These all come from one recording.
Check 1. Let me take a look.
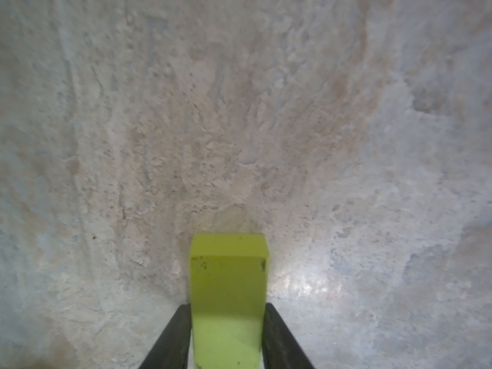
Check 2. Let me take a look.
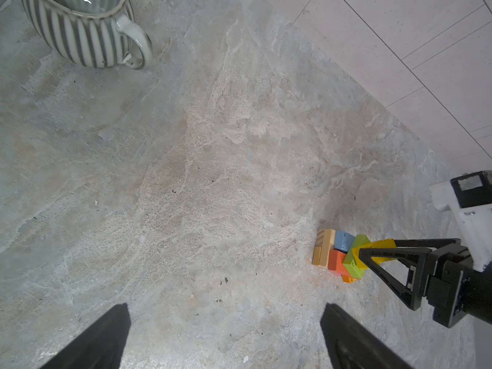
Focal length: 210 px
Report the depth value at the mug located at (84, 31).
approx. 19.4 centimeters

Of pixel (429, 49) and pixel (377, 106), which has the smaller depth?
pixel (429, 49)

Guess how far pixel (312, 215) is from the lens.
approx. 38.6 centimeters

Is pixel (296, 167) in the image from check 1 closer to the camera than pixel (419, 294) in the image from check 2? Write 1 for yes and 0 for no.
1

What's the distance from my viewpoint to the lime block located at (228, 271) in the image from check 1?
approx. 7.5 centimeters

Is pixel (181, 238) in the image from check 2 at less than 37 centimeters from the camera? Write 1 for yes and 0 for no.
1

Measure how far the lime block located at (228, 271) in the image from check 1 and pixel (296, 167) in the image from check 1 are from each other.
approx. 4.5 centimeters

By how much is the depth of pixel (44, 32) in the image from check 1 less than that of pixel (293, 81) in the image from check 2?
36.8 centimeters

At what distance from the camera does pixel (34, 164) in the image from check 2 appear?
approx. 19.9 centimeters

